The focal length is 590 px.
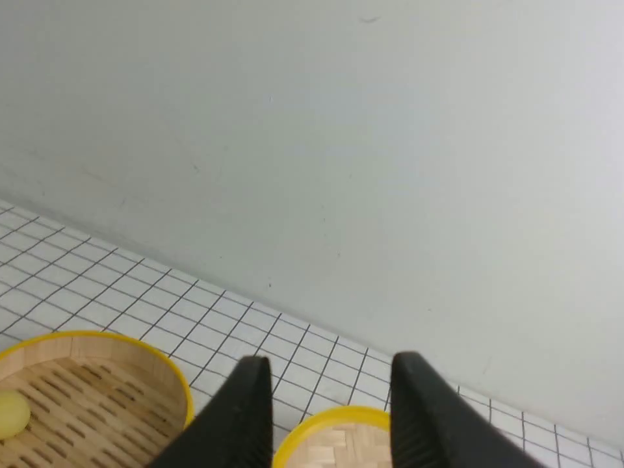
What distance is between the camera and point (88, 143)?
35.60 inches

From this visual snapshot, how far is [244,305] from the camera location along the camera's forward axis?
93.3 centimetres

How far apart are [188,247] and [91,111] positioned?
0.812 feet

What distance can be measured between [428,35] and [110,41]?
0.434 m

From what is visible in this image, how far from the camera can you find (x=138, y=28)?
0.792 meters

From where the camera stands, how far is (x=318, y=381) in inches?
32.19

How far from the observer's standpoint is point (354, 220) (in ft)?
2.643

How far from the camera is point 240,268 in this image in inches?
36.01

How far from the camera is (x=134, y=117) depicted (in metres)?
0.855

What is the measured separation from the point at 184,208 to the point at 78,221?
214mm

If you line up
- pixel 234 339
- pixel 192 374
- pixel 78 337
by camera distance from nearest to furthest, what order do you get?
1. pixel 78 337
2. pixel 192 374
3. pixel 234 339

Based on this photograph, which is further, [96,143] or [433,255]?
[96,143]

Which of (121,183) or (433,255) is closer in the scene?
(433,255)

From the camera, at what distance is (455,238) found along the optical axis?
0.769 meters

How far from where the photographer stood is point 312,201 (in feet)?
2.671

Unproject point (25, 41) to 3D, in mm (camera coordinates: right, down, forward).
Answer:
(-418, -281, 865)

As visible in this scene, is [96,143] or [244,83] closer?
[244,83]

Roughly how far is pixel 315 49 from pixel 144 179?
0.345 meters

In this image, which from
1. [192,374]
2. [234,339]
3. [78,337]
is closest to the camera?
[78,337]

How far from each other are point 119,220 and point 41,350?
32.5 cm

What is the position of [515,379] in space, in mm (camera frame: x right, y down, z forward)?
(288, 208, 839)

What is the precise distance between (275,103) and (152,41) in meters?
0.189

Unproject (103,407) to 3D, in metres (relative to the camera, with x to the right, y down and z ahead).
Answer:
(-0.232, 0.192, 0.651)
